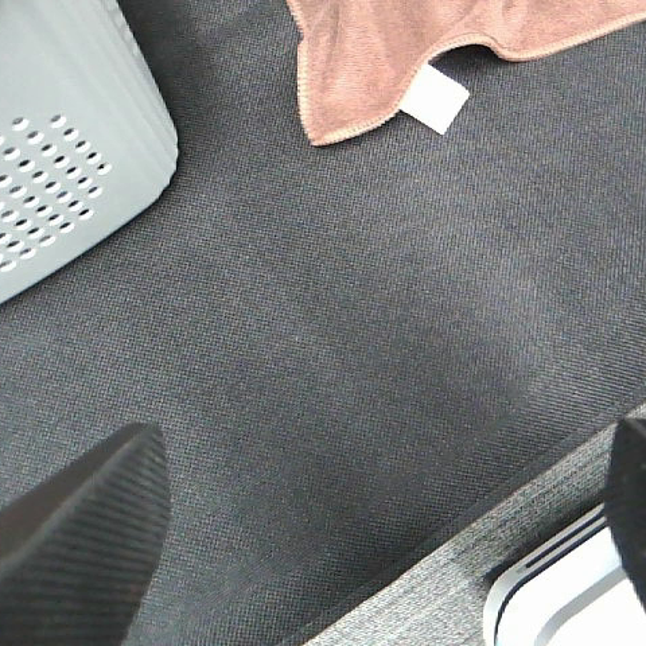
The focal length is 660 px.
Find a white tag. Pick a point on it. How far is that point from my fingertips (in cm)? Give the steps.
Where the fingertips would meet: pixel (385, 468), depth ≈ 12.1 cm
White tag: pixel (435, 97), depth ≈ 35.2 cm
Forward = object depth - fingertip depth = 35.2 - 12.1 = 23.1 cm
Right of the fingertips ≈ 2.6 cm
Down from the fingertips ≈ -13.6 cm
Straight-line distance = √(forward² + right² + down²) = √(23.1² + 2.6² + (-13.6)²) = 26.9 cm
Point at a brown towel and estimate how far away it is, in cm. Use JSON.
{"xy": [364, 47], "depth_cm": 36.0}
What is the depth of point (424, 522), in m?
0.30
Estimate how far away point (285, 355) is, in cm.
32.3
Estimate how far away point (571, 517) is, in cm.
29.8
